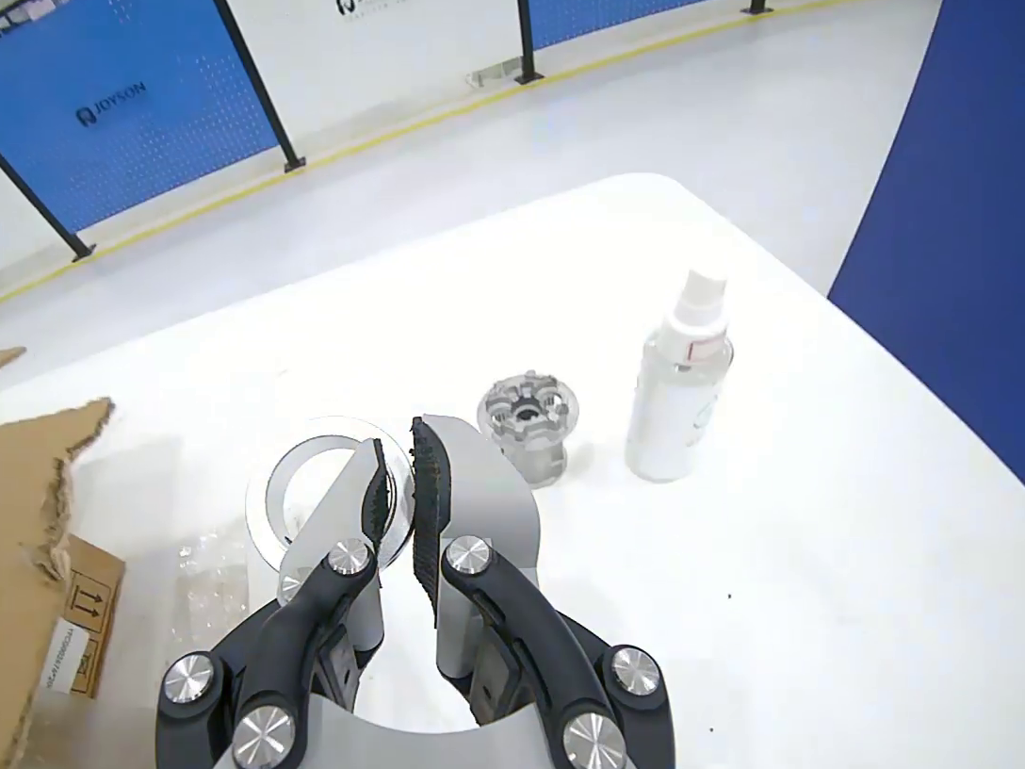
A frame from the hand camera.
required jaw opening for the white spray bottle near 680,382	3.9cm.
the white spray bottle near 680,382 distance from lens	20.8cm.
